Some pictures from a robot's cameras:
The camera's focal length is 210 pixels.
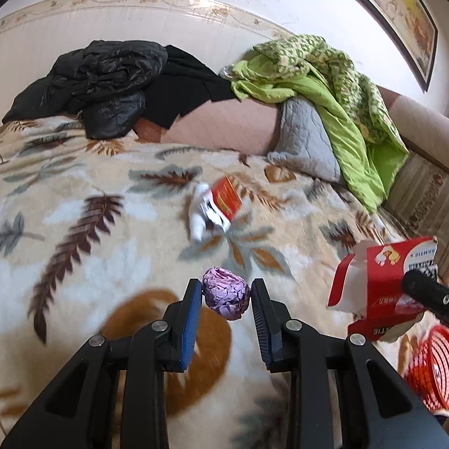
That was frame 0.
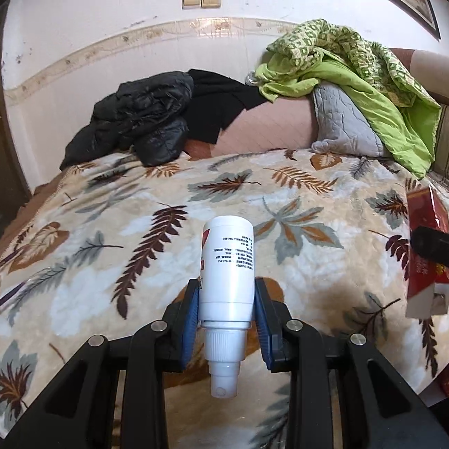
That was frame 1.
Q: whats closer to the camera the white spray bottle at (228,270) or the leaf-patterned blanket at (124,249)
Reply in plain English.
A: The white spray bottle, it seems.
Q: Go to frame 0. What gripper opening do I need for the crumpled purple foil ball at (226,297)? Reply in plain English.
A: I'd estimate 31 mm.
